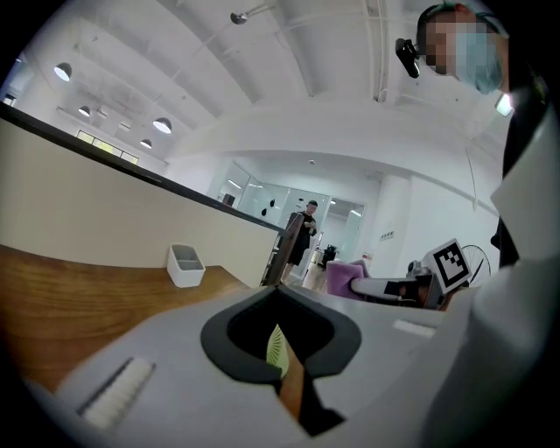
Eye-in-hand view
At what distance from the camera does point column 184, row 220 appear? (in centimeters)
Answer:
39.8 cm.
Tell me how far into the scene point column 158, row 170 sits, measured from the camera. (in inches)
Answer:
151.0 in.
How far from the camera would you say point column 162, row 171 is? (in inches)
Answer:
155.1 in.
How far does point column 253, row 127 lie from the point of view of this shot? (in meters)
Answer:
2.495 m.
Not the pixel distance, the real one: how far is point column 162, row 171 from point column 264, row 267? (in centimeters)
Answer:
570.1 cm.
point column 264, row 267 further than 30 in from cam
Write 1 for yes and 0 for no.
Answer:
1
